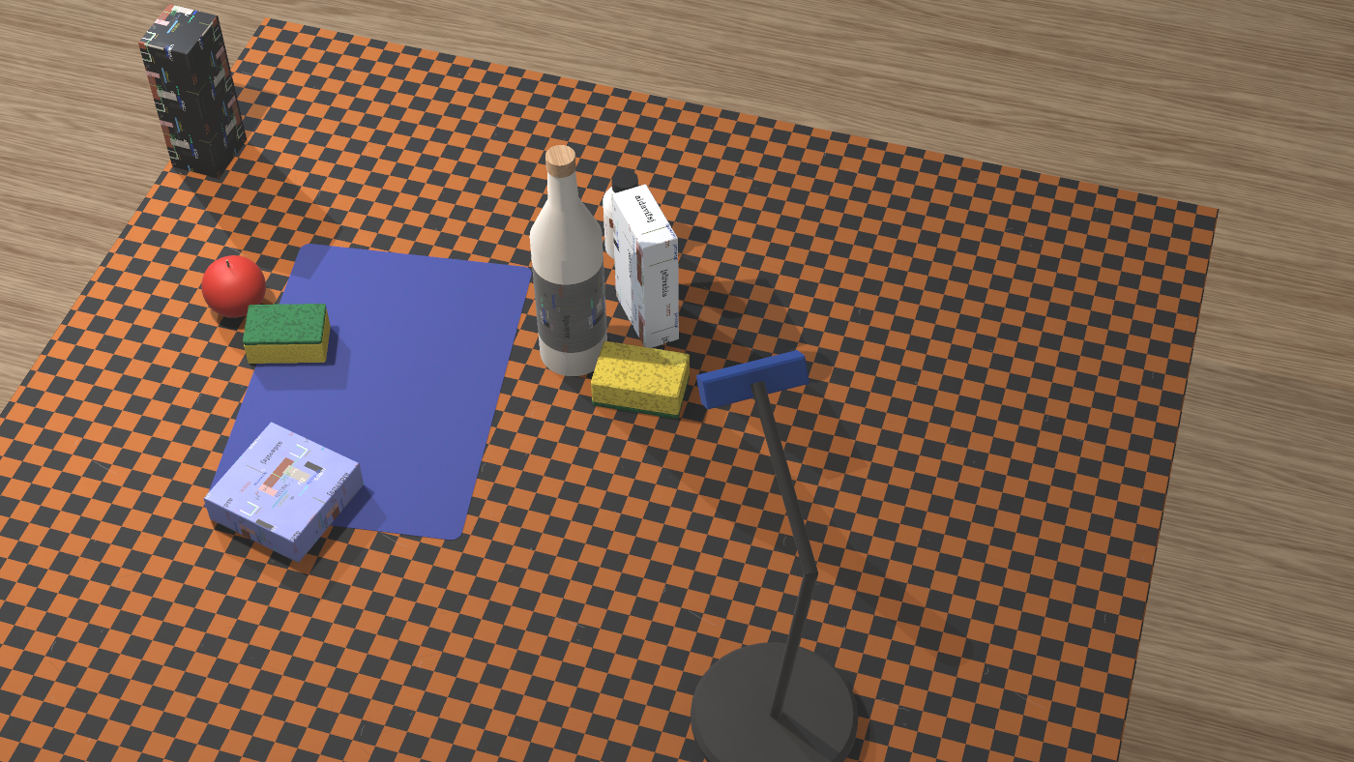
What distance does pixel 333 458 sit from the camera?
6.879 ft

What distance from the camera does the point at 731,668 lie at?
1.954m

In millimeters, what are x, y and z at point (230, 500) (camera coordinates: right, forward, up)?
(-461, 2063, -123)

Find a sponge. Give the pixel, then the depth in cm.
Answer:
[640, 379], 216.2 cm

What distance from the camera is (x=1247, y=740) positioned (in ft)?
9.226

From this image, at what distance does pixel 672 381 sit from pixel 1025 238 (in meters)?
0.486

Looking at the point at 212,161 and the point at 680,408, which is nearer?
the point at 680,408

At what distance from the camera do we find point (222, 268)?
2.236 metres

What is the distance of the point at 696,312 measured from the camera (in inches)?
89.65

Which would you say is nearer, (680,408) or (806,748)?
(806,748)

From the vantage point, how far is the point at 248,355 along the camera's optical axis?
7.277ft

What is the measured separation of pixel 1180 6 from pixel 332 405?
224.7 cm

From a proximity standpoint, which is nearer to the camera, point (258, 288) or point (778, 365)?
point (778, 365)

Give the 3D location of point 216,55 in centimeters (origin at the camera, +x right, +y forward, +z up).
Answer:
(-53.8, 233.4, 38.0)

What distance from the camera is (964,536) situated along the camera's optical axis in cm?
207.6

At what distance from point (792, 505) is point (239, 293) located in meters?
0.851

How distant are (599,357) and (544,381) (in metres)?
0.073

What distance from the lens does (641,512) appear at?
82.60 inches
